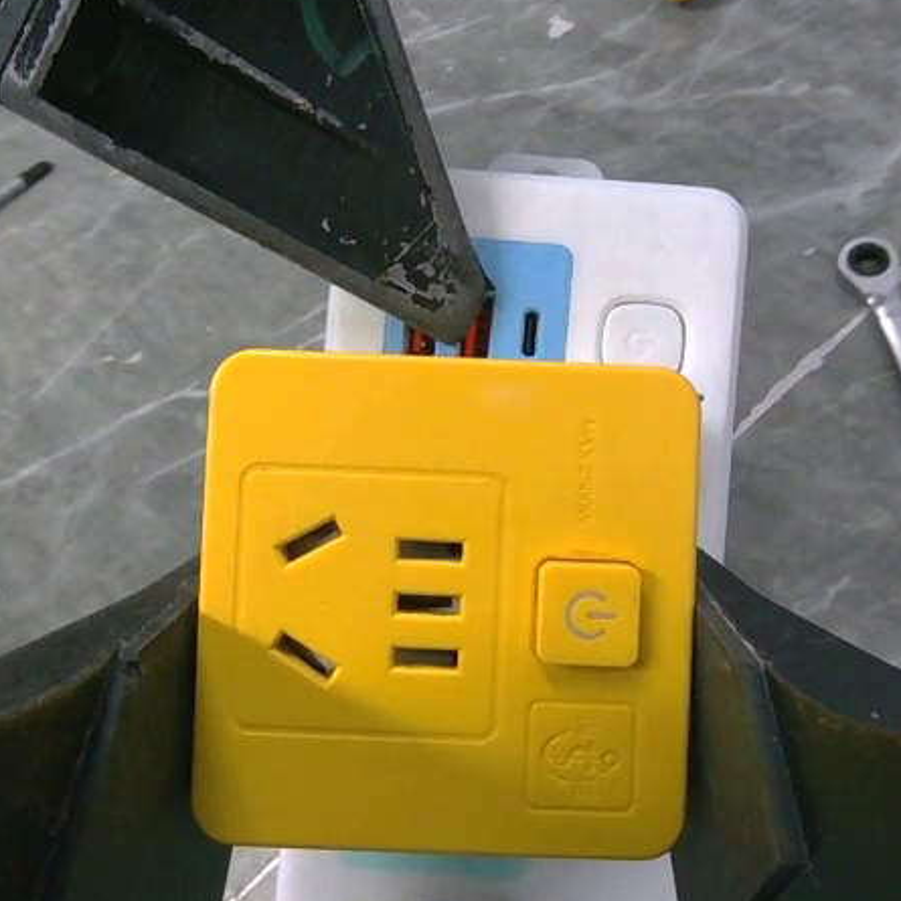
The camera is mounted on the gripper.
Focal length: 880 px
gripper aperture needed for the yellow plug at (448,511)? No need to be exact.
The breadth of the yellow plug at (448,511) is about 6 cm.
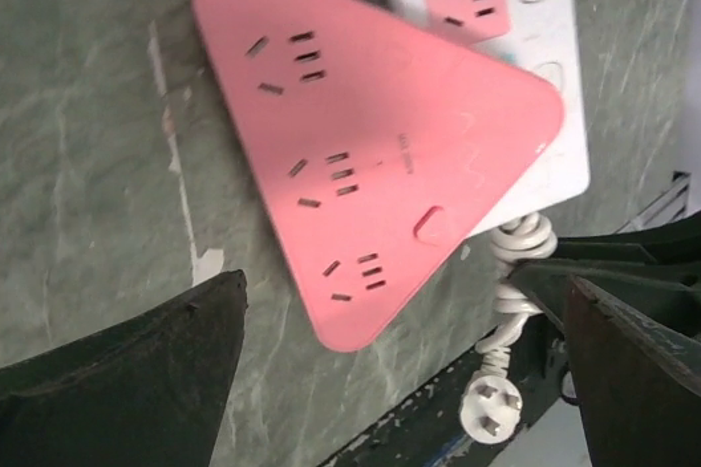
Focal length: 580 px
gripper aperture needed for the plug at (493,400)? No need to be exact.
The breadth of the plug at (493,400) is about 3 cm.
